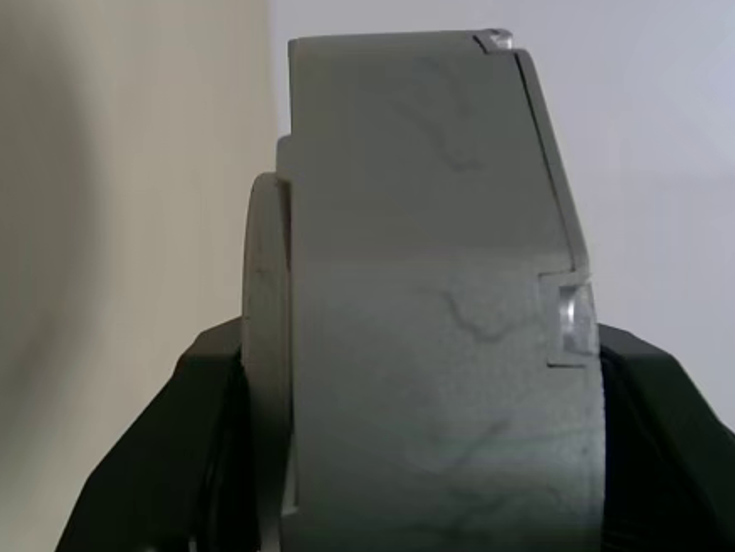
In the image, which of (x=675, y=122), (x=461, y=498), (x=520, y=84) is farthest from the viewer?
(x=675, y=122)

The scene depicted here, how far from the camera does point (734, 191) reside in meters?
0.56

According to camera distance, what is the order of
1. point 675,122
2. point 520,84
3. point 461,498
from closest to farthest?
point 461,498, point 520,84, point 675,122

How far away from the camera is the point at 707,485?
62 mm

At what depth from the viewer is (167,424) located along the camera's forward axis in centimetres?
7.0

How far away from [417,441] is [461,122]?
0.04 m

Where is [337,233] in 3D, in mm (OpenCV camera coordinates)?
(-3, -5, 71)

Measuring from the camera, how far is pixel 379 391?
2.60 inches

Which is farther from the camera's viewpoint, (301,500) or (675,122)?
(675,122)

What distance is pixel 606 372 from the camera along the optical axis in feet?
0.25

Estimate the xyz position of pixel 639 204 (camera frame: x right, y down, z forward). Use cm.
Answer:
(22.6, -6.0, 56.3)

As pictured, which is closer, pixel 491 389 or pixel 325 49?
pixel 491 389

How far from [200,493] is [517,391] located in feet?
0.11

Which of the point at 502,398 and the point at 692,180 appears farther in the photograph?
the point at 692,180

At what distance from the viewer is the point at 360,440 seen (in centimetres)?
6.6

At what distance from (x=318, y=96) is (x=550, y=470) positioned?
52mm

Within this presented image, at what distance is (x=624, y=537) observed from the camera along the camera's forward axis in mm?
72

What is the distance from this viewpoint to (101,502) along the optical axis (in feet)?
0.20

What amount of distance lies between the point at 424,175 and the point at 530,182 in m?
0.01

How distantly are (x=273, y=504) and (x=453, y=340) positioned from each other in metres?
0.03

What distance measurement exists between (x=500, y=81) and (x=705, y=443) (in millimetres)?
49

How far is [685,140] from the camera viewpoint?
1.785 feet

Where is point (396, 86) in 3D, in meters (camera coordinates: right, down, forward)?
(0.004, -0.025, 0.086)
